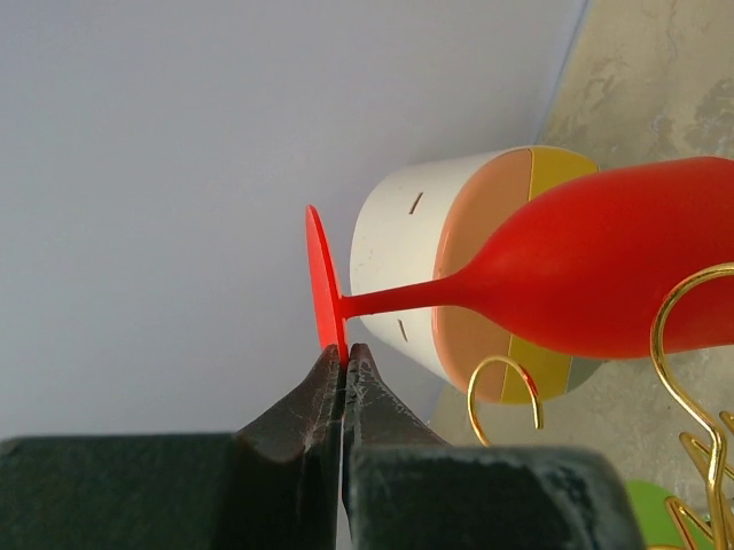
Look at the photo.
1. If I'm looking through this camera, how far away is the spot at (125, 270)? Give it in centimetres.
47.6 cm
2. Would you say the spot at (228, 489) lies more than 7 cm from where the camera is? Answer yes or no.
no
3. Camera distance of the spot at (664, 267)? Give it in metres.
0.148 m
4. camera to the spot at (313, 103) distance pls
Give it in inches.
18.5 in
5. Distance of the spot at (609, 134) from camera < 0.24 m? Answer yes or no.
no
